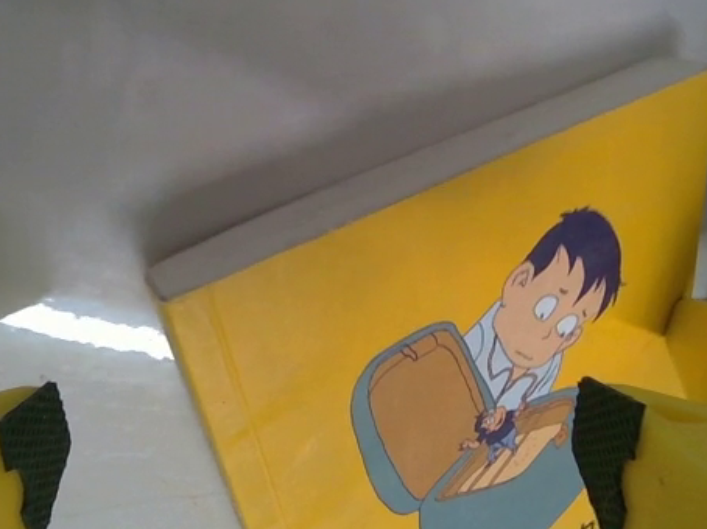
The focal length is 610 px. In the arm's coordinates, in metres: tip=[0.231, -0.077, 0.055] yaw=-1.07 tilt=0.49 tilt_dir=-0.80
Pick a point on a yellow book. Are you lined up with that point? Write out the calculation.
Yellow book: pixel (463, 332)
Where the gripper would land: (255, 336)
Error right in the picture ~ 0.050 m
Error up in the picture ~ -0.013 m
Picture right, in the arm's axes = (cos(yaw), sin(yaw)) = (cos(-1.07), sin(-1.07)) = (0.480, -0.877)
Picture up, in the arm's axes = (-sin(yaw), cos(yaw)) = (0.877, 0.480)
Move = error right * picture right + error up * picture up = 0.050 * (0.480, -0.877) + (-0.013) * (0.877, 0.480) = (0.013, -0.050) m
Goal = tip + move = (0.231, -0.077) + (0.013, -0.050) = (0.244, -0.127) m
Distance to move = sqrt(0.013**2 + (-0.050)**2) = 0.052 m
Lined up (within 0.02 m)? 0.052 >= 0.02, so no
